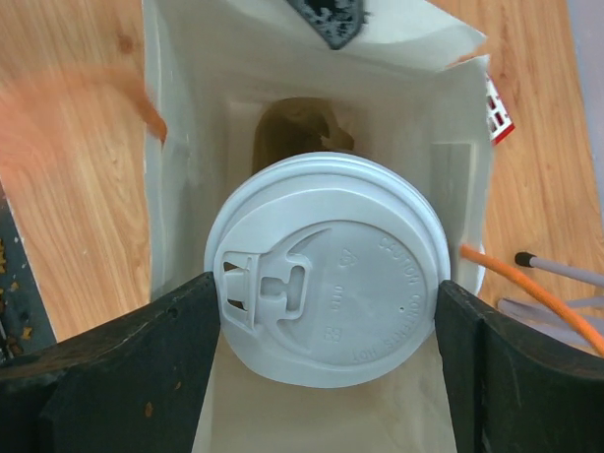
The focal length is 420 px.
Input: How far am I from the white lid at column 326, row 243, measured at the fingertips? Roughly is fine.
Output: 2 cm
